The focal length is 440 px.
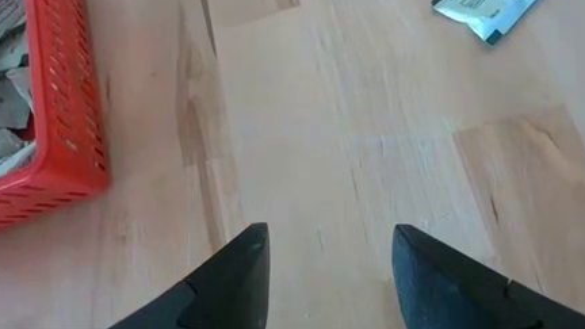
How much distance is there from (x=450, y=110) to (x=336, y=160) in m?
0.049

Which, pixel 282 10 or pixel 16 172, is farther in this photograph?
pixel 282 10

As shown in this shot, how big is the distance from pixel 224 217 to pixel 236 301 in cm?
11.1

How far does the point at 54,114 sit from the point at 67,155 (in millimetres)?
15

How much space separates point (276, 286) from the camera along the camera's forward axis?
0.543 ft

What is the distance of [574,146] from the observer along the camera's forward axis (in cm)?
15.9

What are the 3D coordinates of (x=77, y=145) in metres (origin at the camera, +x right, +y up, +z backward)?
(-0.082, 0.007, -0.166)

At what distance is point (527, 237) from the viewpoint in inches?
6.03

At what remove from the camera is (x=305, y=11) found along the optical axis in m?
0.201

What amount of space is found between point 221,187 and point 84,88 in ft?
0.248

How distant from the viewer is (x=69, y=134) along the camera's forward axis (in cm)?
15.9

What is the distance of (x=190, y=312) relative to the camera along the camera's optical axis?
0.063 meters

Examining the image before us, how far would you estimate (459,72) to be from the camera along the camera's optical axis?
0.582 ft

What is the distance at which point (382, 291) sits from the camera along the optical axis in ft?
0.516

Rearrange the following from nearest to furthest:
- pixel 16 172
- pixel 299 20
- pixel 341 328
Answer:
pixel 16 172 < pixel 341 328 < pixel 299 20

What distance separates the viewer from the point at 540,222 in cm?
15.4

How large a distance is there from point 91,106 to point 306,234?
11.1 centimetres

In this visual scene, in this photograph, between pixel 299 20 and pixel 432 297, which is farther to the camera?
pixel 299 20

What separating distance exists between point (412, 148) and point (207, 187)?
85mm

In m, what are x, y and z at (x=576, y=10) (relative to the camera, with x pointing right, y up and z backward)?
(0.114, 0.062, -0.175)

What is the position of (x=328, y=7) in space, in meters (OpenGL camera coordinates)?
(0.016, 0.071, -0.200)

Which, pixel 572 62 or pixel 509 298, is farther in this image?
pixel 572 62

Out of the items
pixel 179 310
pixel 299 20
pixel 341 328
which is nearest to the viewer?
pixel 179 310
